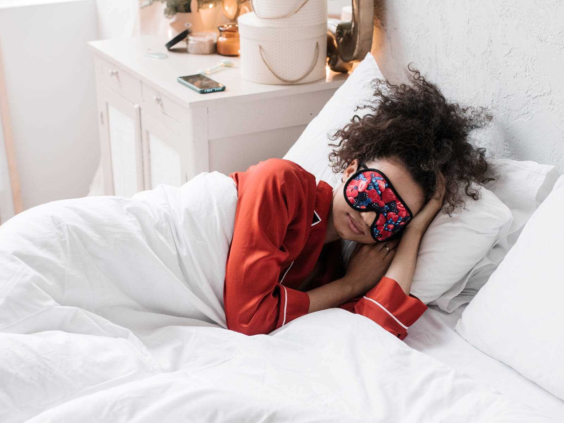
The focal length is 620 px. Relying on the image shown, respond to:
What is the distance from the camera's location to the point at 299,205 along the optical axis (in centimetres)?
132

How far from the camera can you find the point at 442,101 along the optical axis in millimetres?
1384

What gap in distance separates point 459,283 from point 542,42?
54 cm

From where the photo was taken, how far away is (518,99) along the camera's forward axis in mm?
1410

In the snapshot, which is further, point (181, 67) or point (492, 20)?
point (181, 67)

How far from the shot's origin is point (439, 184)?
1.31 meters

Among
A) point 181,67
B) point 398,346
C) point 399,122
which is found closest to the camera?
point 398,346

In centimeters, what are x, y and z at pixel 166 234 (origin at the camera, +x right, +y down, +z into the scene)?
(-23, 5, 124)

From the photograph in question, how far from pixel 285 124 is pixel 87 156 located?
4.57 feet

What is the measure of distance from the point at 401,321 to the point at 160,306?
48 cm

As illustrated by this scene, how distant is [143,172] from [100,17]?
0.94 meters

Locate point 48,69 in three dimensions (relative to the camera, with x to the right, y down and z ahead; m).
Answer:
(-1.01, -0.61, 2.70)

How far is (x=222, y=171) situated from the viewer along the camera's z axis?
1.88 metres

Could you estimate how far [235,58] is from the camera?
6.99 ft

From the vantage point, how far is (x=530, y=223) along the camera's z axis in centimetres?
121

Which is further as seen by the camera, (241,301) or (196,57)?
(196,57)

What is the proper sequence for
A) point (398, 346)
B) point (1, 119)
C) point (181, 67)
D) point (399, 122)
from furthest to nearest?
point (1, 119) > point (181, 67) > point (399, 122) > point (398, 346)

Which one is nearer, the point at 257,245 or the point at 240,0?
the point at 257,245

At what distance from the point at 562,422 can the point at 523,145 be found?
0.65m

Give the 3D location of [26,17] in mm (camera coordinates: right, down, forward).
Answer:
(-1060, -808, 2585)

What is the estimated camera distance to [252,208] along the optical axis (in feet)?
4.12

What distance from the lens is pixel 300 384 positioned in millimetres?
1024

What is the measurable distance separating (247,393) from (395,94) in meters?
0.81
